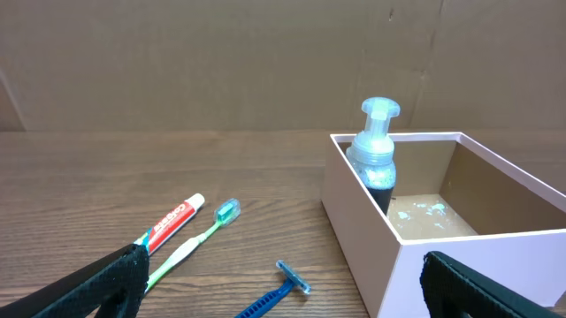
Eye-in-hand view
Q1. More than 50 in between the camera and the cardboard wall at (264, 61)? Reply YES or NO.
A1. NO

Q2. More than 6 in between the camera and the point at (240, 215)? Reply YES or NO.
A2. YES

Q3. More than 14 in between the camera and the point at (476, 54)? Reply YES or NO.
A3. YES

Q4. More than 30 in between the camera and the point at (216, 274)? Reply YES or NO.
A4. NO

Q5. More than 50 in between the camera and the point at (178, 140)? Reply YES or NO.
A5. NO

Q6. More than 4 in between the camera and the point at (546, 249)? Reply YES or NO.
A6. YES

